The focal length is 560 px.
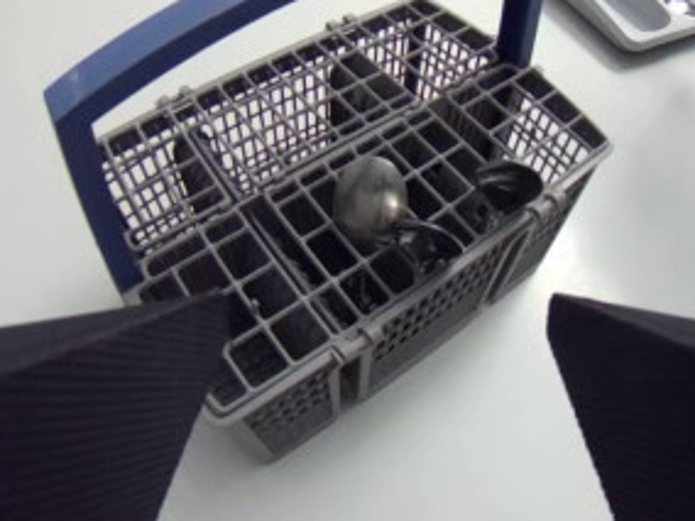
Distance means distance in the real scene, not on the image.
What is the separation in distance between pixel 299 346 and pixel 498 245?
0.093 metres

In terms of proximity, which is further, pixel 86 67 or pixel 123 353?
pixel 86 67

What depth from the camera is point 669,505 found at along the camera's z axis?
0.226 feet

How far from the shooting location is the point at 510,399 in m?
0.303

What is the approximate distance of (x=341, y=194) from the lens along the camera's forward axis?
0.218 metres

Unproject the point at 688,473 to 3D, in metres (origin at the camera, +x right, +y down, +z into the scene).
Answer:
(0.047, 0.033, 0.064)

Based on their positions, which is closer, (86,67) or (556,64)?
(86,67)

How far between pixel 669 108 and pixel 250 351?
0.422 meters

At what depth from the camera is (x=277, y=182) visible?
22.8 cm

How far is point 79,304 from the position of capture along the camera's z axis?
0.329 meters

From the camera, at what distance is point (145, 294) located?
20.7cm

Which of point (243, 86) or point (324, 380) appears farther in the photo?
point (243, 86)

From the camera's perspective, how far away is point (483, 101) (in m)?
0.253

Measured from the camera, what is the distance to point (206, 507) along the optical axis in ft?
0.895

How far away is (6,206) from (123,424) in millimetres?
369

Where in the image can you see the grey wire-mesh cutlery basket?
[409,316]

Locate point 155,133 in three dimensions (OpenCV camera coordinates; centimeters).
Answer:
(-9.4, -5.9, 25.3)

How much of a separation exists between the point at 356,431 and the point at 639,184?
0.275 meters
